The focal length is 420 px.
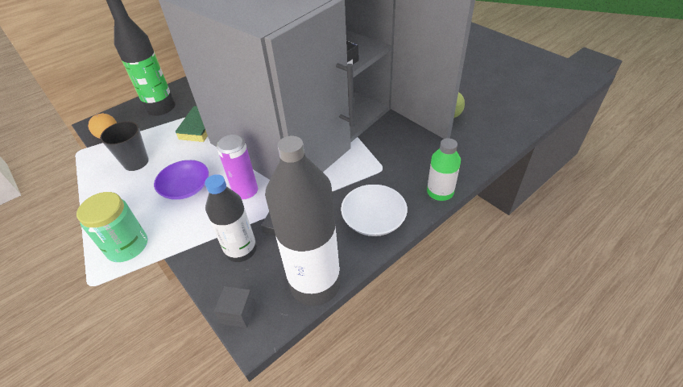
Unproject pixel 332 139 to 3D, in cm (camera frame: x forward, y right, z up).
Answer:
(87.0, -1.9, 11.2)

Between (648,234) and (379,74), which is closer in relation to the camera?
(379,74)

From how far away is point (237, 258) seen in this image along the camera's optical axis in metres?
0.747

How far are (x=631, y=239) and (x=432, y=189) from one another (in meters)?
1.463

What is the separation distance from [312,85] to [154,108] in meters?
0.533

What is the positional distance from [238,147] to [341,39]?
0.268 m

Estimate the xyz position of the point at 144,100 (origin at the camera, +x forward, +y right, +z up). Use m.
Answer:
(1.045, -0.494, 0.233)

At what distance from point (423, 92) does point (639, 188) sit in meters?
1.649

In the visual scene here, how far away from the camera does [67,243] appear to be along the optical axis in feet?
6.345

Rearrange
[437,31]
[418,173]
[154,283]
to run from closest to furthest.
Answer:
[437,31] < [418,173] < [154,283]

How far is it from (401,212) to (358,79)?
1.359ft

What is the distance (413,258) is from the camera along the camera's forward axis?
5.856 feet

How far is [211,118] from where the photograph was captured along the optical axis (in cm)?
89.9

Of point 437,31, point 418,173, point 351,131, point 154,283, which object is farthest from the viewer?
point 154,283

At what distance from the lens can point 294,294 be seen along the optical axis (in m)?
0.690

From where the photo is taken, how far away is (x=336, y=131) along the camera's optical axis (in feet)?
2.843

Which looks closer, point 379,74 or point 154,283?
point 379,74

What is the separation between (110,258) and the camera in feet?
2.467

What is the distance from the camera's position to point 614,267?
67.27 inches

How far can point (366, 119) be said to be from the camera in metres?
1.001

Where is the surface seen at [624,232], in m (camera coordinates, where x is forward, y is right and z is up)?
(1.823, 1.238, -0.171)

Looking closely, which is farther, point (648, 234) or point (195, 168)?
point (648, 234)

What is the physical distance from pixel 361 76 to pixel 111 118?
61.1 cm
